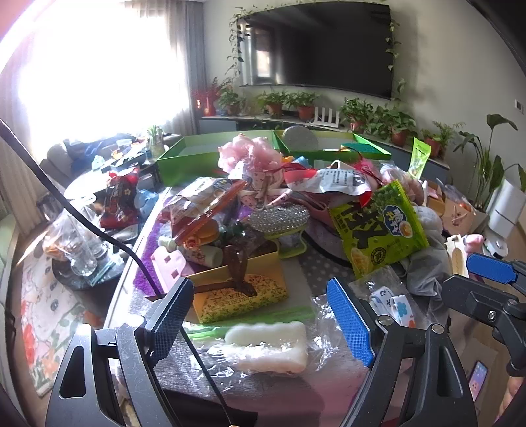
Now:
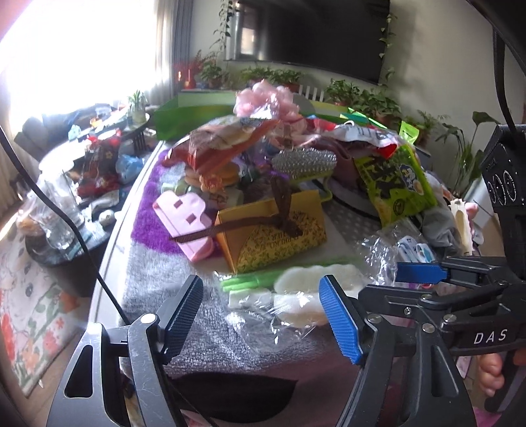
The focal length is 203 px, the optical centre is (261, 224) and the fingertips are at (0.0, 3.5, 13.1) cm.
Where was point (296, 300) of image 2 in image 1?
[239, 351]
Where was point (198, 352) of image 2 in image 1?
[167, 376]
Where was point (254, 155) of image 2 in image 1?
[238, 207]
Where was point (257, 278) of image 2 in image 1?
[214, 329]
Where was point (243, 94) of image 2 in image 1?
[224, 149]
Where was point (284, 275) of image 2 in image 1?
[231, 331]
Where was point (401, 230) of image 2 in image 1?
[377, 281]
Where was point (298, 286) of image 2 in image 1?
[241, 340]
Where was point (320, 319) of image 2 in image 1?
[260, 368]
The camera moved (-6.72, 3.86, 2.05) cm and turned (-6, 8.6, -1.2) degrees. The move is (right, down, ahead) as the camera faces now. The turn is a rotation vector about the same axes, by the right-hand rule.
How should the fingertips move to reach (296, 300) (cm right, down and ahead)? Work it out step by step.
Same point in image 1: (239, 351)
Lens distortion: large, but it has little effect on this depth
Without the rotation = (239, 351) rotated by (6, -8.6, 1.2) degrees = (207, 325)
Shift in x = 207 - 296 = -89 px
Pixels from centre = 207 - 261 = -54 px
Depth = (focal length * move right - pixels from centre * move ahead) / shift = (203 * (-6.72) - (-54) * 2.05) / (-89) = (-1364.16 - (-110.7)) / (-89) = -1253.46 / (-89) = 14.1 cm
Right of the camera ~ 2.5 cm
Down from the camera ~ 5.5 cm
From the fingertips = (right, down, depth) - fingertips = (2.5, 5.5, 14.1) - (0.0, 3.5, 13.1) = (2.5, 2.0, 1.0) cm
Between the fingers? no
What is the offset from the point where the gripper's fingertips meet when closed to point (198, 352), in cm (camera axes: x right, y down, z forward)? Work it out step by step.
Same point in image 1: (167, 376)
Lens distortion: too large to triangulate
Estimated depth ~ 11.5 cm
Right of the camera ~ -4.4 cm
Down from the camera ~ 8.9 cm
From the fingertips = (right, down, depth) - fingertips = (-4.4, 8.9, 11.5) - (0.0, 3.5, 13.1) = (-4.4, 5.4, -1.6) cm
Between the fingers? no
